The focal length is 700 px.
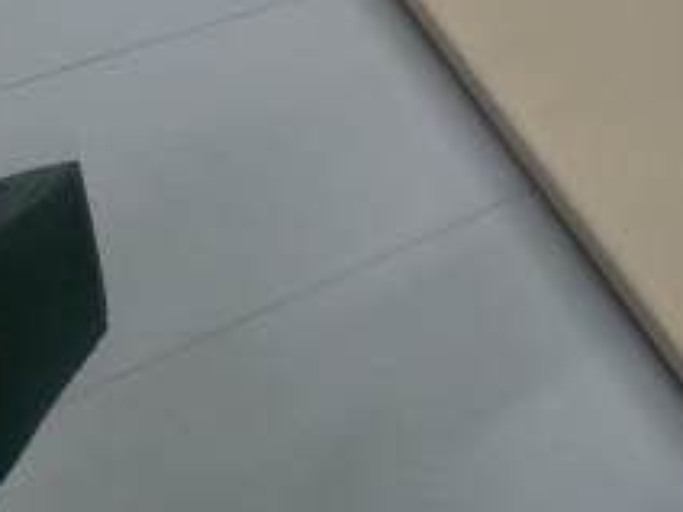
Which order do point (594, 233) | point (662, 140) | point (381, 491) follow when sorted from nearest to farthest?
point (381, 491) < point (594, 233) < point (662, 140)

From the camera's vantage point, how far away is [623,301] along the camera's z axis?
17.8cm

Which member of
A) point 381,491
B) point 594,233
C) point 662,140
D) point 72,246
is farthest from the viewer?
point 662,140

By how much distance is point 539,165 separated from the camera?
18.7 centimetres

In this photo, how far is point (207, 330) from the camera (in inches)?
6.67

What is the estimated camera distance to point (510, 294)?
179 mm

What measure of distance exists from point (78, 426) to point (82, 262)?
0.276 feet

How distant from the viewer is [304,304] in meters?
0.174

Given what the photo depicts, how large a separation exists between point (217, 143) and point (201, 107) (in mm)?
13

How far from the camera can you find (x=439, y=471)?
15.9cm

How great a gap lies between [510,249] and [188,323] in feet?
0.279

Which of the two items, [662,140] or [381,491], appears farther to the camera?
[662,140]

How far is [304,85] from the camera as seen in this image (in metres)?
0.202

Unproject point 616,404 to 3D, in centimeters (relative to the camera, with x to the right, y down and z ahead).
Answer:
(6.8, 3.7, 16.9)

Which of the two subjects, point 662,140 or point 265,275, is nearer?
point 265,275

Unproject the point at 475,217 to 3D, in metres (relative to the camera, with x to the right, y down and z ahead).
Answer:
(0.037, -0.010, 0.188)

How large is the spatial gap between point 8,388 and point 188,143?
0.410ft

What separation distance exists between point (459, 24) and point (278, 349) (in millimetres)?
116

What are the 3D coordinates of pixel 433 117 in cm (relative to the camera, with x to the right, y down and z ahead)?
(2.7, -4.0, 20.1)

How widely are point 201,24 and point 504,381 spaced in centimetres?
13.4

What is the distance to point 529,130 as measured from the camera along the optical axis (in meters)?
0.190

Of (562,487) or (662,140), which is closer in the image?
(562,487)

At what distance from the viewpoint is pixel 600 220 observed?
0.621ft
